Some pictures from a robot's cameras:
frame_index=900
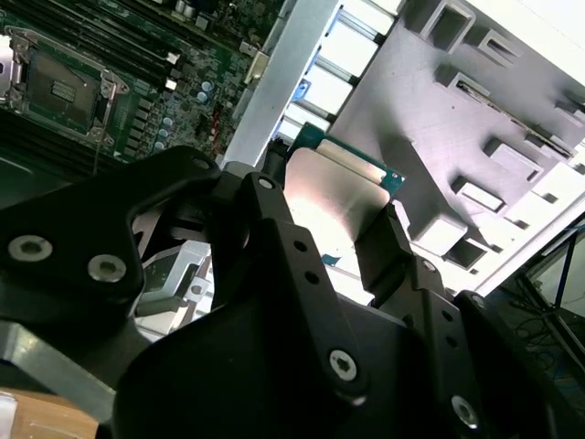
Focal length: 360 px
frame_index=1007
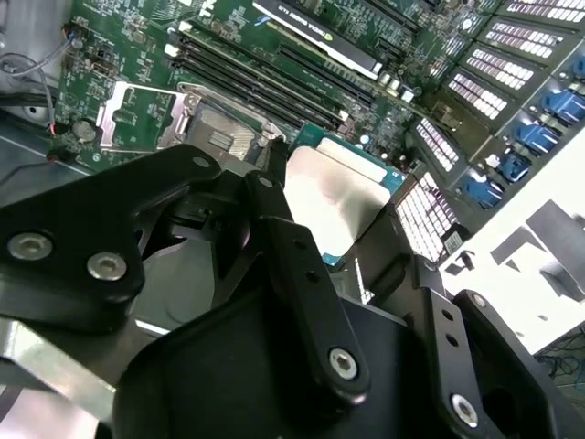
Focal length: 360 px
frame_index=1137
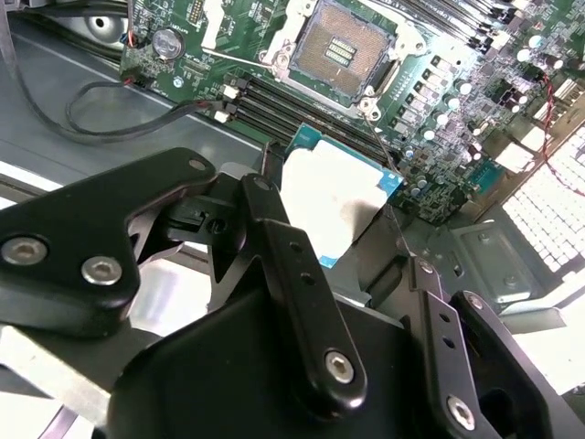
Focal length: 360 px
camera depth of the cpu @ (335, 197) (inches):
5.8
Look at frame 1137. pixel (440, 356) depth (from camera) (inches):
3.3
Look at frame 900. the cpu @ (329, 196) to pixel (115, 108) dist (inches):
10.2
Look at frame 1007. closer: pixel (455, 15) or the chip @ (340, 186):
chip @ (340, 186)
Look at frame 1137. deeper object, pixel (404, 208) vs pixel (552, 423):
pixel (404, 208)
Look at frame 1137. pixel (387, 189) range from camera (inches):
6.0
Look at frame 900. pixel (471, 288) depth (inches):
18.1
